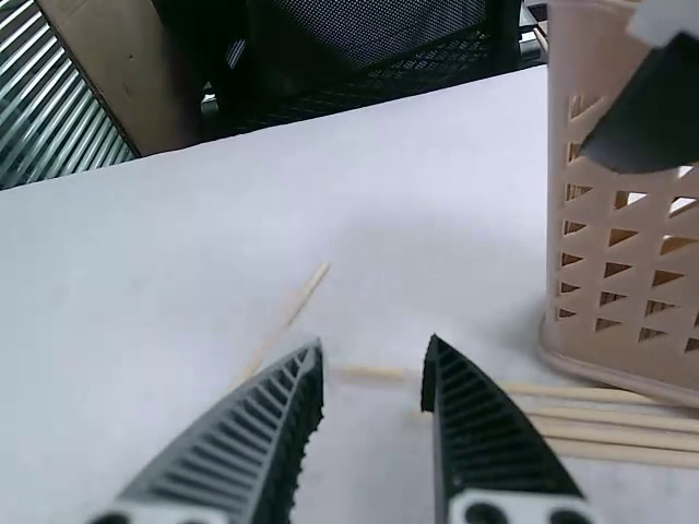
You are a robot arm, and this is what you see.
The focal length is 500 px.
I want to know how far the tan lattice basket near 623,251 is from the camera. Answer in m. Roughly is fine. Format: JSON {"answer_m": 0.16}
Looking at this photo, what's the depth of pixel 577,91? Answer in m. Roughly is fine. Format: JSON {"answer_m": 0.14}
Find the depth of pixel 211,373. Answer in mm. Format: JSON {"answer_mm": 251}
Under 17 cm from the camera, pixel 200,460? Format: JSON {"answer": true}
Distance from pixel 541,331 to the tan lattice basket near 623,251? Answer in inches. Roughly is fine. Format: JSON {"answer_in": 3}
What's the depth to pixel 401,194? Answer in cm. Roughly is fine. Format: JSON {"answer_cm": 31}
